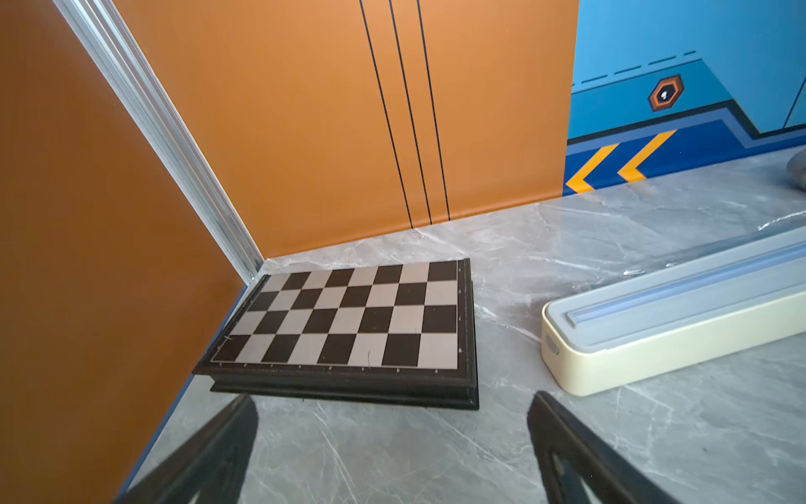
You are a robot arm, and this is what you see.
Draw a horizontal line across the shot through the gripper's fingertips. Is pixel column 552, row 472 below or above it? below
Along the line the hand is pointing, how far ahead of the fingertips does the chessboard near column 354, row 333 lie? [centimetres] about 17.1 cm
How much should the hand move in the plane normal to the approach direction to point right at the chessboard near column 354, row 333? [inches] 1.7 in to the left and 5.0 in down
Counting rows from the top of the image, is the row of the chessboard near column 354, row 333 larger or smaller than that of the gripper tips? smaller
